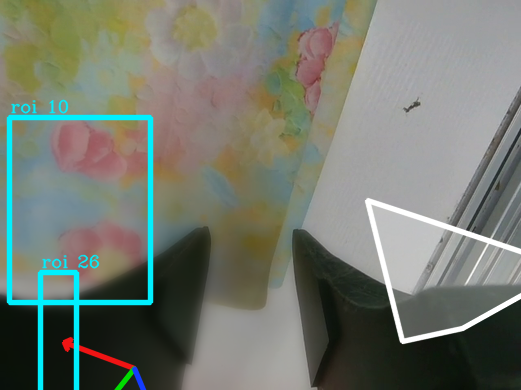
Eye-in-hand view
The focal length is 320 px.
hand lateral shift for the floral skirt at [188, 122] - Left by 32 mm.
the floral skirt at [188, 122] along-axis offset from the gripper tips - 51 mm.
